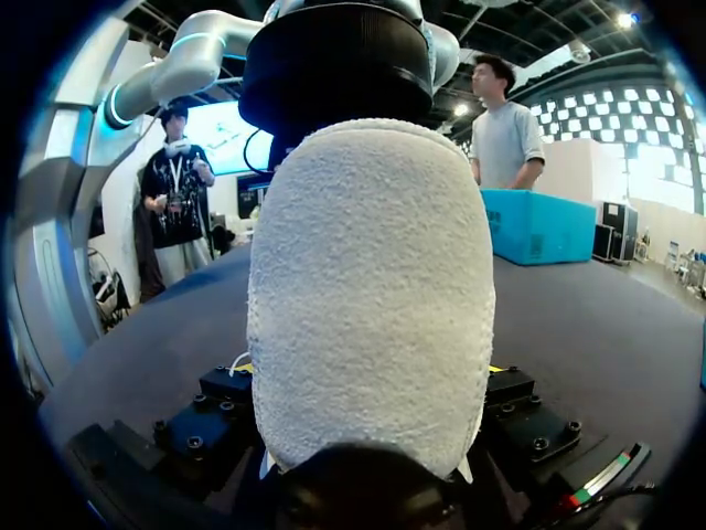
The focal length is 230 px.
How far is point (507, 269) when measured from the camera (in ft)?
1.155

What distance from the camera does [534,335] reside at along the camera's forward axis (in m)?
0.171

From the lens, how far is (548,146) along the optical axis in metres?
3.494

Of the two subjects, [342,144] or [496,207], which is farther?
[496,207]

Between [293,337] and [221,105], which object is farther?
[221,105]

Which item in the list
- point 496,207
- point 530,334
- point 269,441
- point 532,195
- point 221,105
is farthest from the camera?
point 221,105

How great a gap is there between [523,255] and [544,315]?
0.678 feet

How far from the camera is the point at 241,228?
155.83 inches

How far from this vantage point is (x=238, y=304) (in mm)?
250

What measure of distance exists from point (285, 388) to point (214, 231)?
3605 mm

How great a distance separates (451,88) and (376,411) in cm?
640.0

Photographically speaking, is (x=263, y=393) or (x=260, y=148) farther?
(x=260, y=148)

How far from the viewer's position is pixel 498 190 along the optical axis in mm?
414

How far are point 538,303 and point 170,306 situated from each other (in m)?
0.483

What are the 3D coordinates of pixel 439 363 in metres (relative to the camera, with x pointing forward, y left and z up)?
(0.047, -0.016, -0.020)

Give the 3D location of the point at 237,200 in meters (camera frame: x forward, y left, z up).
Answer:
(4.098, 2.699, 1.468)

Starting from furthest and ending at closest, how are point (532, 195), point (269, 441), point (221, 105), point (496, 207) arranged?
point (221, 105) → point (496, 207) → point (532, 195) → point (269, 441)

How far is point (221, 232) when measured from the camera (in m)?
3.026

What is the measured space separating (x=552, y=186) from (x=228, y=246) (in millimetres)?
6580

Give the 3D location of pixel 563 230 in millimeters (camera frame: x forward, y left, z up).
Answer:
(356, -410, 87)

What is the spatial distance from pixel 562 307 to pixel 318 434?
0.301 meters

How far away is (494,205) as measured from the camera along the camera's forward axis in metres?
0.435

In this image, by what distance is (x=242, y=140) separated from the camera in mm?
1450
